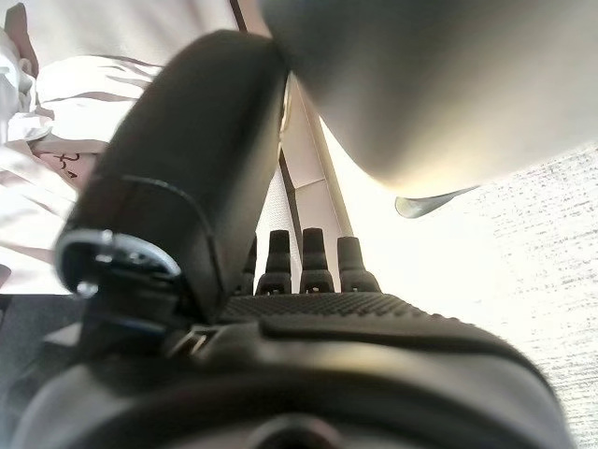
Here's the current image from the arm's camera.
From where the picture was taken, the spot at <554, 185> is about 51.4 centimeters away.
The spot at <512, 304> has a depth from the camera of 56.0 centimeters.
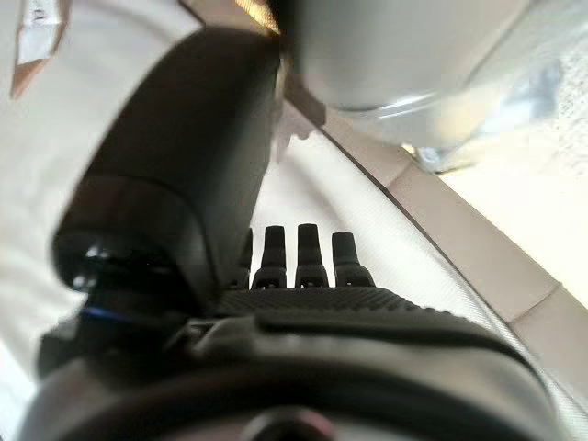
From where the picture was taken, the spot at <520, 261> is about 36.1 centimeters away.
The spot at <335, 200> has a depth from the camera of 30.7 centimeters.
